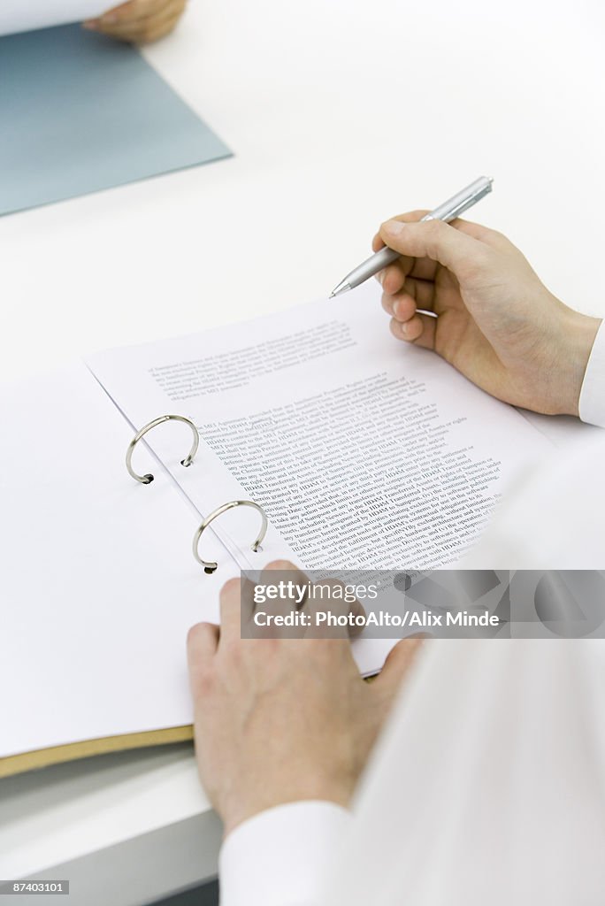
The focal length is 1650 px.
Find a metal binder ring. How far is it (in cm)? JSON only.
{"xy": [219, 512], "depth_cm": 83.6}
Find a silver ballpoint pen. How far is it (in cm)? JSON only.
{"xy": [437, 214], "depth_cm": 103.7}
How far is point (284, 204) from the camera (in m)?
1.158
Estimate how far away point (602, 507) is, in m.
0.677
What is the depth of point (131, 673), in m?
0.801
